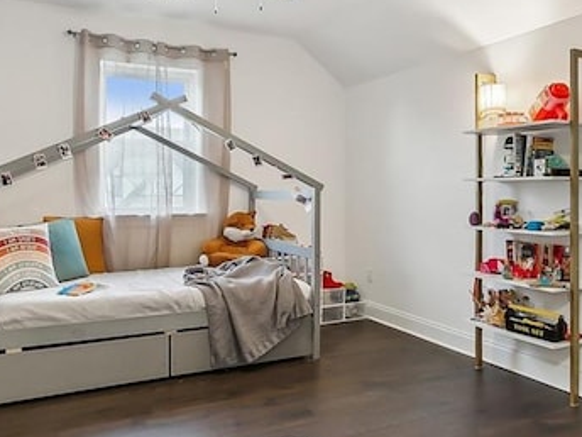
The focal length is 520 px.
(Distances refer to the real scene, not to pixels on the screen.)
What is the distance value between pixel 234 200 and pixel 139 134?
0.99 meters

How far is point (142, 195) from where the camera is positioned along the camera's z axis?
398 centimetres

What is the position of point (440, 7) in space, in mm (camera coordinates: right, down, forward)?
(976, -1393, 3450)

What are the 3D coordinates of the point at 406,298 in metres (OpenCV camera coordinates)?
(0.93, 0.65, 4.35)

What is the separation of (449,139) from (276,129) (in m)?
1.50

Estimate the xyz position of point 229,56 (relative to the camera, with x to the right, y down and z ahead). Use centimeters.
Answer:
(-53, -137, 430)

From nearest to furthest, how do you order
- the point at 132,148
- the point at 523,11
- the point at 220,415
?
1. the point at 220,415
2. the point at 523,11
3. the point at 132,148

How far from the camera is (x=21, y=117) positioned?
3.61 m

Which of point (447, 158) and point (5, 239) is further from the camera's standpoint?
point (447, 158)

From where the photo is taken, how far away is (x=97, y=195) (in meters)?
3.79

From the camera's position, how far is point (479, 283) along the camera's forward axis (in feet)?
11.6

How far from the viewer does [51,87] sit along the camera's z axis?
371 cm

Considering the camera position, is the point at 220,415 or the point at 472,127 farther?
the point at 472,127

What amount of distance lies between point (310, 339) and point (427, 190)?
4.96 ft

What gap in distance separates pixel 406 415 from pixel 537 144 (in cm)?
175

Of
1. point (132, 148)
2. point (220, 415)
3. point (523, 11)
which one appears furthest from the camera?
point (132, 148)

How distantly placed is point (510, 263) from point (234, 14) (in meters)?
2.69

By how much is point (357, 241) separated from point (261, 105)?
5.02ft

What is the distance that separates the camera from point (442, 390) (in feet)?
10.1

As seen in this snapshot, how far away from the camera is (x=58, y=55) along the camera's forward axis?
3.73 m

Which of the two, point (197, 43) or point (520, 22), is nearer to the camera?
point (520, 22)

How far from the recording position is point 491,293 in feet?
11.3

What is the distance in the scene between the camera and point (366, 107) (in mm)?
4718
